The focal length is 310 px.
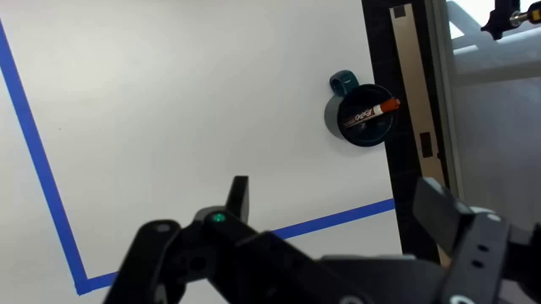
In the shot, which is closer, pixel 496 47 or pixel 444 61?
pixel 496 47

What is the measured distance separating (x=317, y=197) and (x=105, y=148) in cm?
40.2

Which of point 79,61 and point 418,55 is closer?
point 79,61

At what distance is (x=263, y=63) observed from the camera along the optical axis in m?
0.563

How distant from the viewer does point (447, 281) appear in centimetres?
7.6

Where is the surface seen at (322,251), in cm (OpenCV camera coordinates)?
(10.3, 20.1, 63.5)

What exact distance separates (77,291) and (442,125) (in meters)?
1.489

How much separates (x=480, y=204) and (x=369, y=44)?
0.854 meters

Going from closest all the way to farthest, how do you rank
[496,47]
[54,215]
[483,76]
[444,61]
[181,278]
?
[181,278] → [54,215] → [496,47] → [483,76] → [444,61]

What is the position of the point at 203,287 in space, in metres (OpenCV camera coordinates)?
(-0.137, 0.268, 0.621)

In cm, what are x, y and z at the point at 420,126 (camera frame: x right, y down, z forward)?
(68.1, -12.4, 142.7)

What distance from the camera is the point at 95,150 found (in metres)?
0.548

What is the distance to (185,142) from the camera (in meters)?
0.567

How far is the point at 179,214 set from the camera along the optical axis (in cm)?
58.4

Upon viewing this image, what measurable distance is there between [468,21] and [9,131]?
141.7 cm

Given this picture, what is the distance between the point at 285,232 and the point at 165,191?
0.245 m

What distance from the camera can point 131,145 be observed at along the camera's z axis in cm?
55.5

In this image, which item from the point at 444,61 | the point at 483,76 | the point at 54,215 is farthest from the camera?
the point at 444,61

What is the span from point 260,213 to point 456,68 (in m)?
1.134

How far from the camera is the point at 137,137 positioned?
0.555 metres

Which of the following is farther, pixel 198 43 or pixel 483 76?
pixel 483 76

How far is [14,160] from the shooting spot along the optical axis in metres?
0.535

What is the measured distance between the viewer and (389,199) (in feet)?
2.082
